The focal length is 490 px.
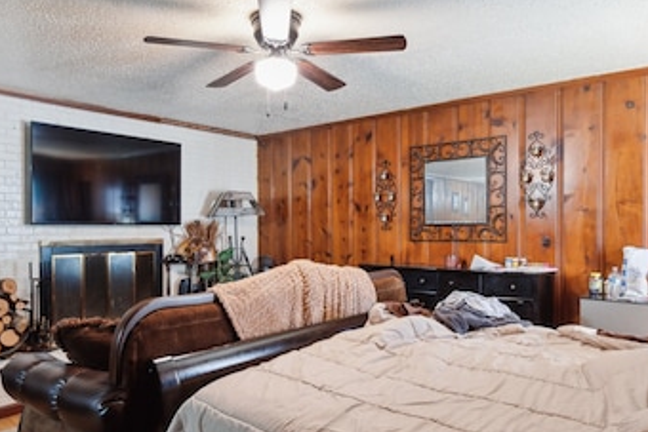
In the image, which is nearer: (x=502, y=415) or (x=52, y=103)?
(x=502, y=415)

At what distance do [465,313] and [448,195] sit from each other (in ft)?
7.02

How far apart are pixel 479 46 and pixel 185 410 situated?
9.22 ft

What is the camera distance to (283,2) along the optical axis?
228 centimetres

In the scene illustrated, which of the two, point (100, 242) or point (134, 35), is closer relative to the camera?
point (134, 35)

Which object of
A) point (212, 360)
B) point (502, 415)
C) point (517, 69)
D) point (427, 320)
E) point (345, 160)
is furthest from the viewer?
point (345, 160)

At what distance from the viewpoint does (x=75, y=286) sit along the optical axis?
4.30m

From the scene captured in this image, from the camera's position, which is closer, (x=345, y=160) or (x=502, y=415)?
(x=502, y=415)

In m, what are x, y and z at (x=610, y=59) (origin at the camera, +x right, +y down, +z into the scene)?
(2.00, -1.09, 3.57)

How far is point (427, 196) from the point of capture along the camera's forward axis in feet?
15.7

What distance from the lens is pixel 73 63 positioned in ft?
11.1

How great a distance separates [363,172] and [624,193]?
92.7 inches

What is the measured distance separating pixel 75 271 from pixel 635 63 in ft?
15.9

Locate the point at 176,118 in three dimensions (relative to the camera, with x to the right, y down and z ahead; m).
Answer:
(-1.61, -1.04, 5.18)

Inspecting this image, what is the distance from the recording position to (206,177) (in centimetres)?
562

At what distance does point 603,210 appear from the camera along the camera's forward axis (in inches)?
155

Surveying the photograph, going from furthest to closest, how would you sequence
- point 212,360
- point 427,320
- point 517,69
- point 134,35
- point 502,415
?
point 517,69 → point 134,35 → point 427,320 → point 212,360 → point 502,415

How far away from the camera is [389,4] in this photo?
2579 millimetres

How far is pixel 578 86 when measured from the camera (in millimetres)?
4034

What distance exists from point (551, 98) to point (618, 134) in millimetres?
581

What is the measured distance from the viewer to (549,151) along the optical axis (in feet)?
13.6

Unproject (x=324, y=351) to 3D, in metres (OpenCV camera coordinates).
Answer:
(-0.01, 0.57, 2.01)

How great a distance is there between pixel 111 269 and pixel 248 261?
1.78 metres
